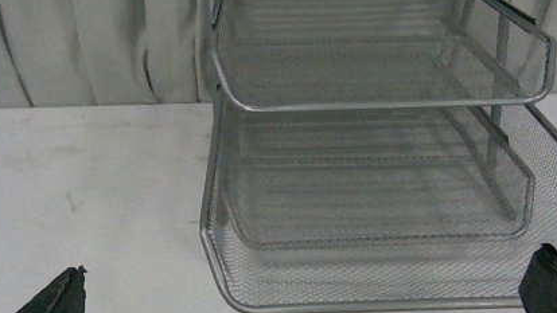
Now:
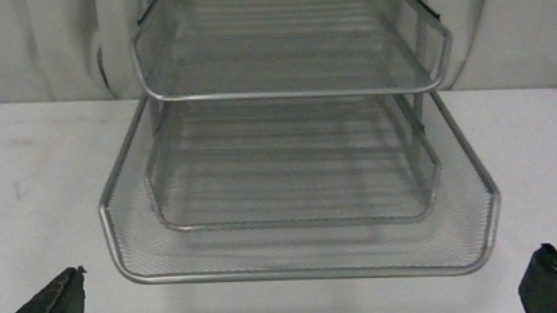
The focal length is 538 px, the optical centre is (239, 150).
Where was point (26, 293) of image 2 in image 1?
hidden
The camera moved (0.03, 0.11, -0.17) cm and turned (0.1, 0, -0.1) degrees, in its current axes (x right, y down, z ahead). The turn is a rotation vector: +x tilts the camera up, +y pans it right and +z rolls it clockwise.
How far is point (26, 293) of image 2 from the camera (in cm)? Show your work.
In image 1: hidden, so can't triangulate
Depth ≈ 46.2 cm
